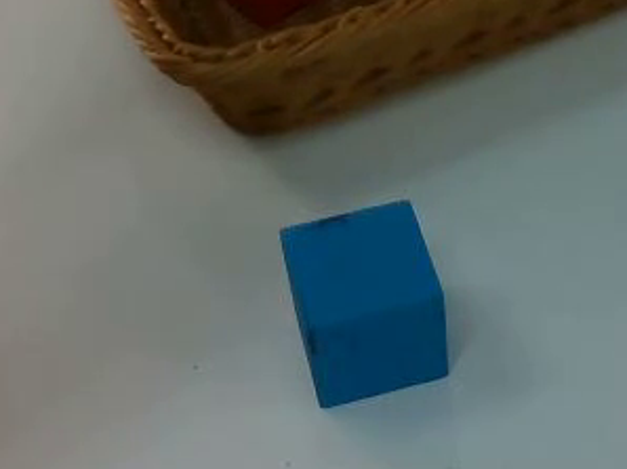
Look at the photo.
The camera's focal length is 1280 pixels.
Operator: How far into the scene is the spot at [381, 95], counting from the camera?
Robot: 577 millimeters.
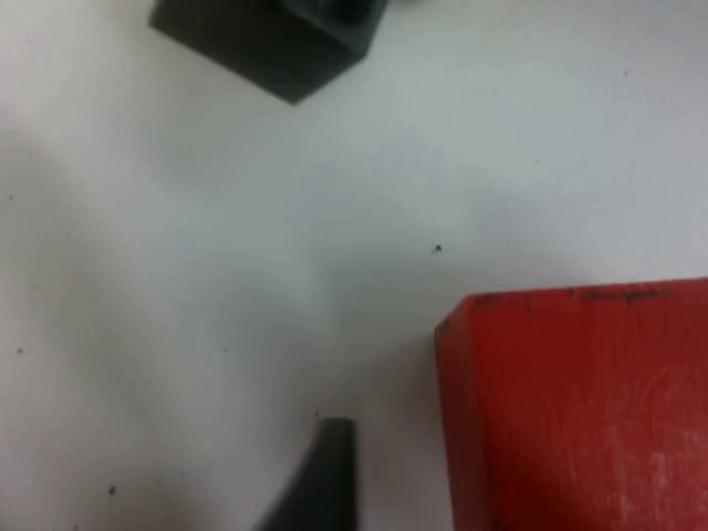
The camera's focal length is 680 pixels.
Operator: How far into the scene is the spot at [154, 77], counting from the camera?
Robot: 165 millimeters.
